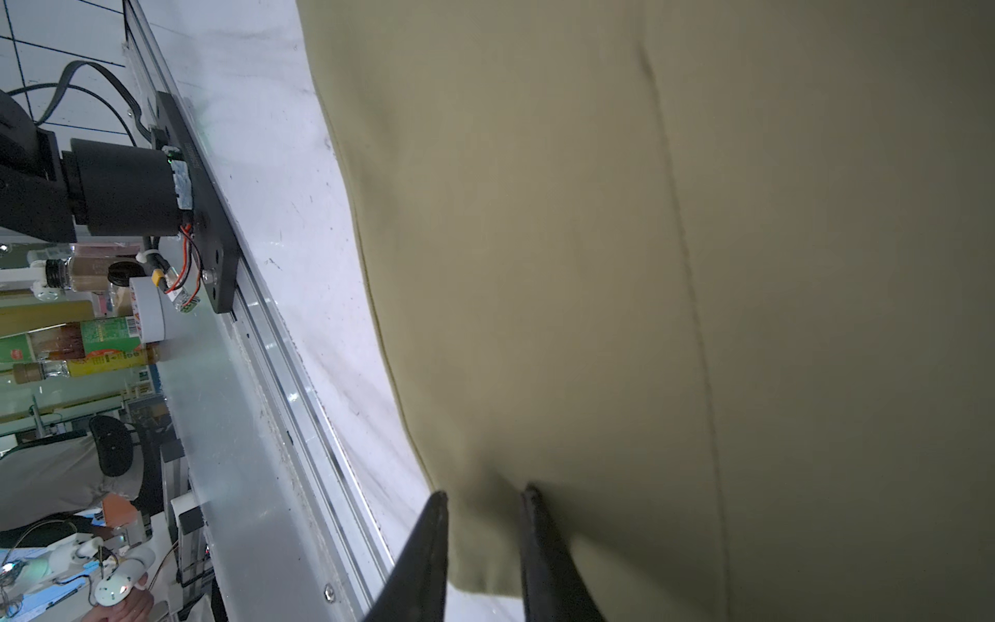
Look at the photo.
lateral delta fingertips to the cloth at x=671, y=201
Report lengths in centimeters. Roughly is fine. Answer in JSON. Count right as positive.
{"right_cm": 3}

